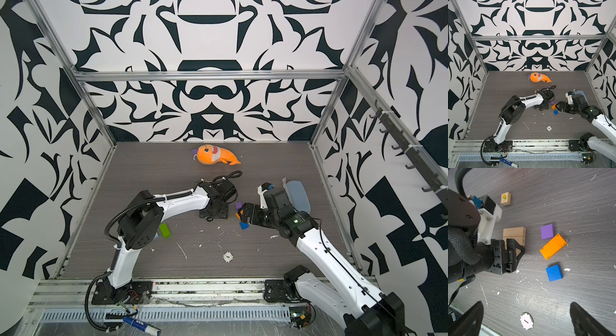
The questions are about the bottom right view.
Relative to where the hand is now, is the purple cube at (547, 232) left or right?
From what I can see, right.

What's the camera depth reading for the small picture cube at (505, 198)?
Maybe 30.2cm.

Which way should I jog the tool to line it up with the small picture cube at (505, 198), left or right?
Should be left.

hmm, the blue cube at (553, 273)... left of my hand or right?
Right for the blue cube at (553, 273).

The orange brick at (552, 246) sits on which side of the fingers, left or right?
Right, judging by the image.

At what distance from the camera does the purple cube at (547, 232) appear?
Maybe 22.6cm.

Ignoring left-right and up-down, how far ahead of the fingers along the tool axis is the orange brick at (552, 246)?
13.9cm or so.

